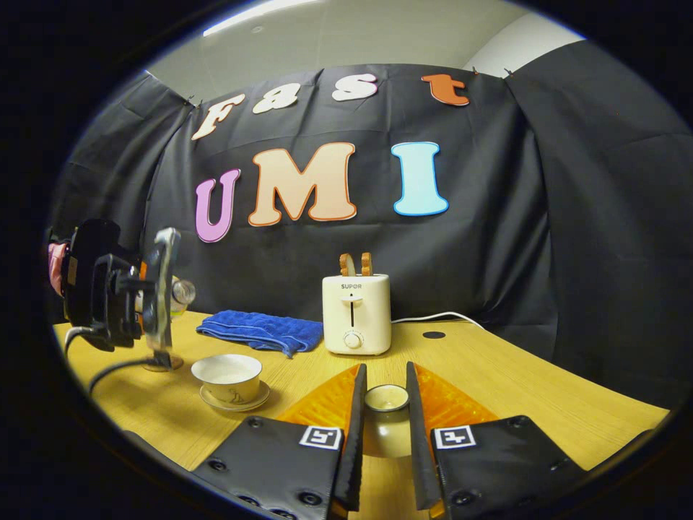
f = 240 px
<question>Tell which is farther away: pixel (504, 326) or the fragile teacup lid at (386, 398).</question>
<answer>Pixel (504, 326).</answer>
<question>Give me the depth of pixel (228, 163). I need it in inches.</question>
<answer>34.2 inches.</answer>
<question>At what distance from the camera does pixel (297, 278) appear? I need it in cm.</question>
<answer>80.4 centimeters.</answer>
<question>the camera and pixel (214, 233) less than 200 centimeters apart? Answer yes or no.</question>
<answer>Yes.</answer>
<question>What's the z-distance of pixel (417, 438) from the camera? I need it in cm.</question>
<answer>5.8 centimeters.</answer>
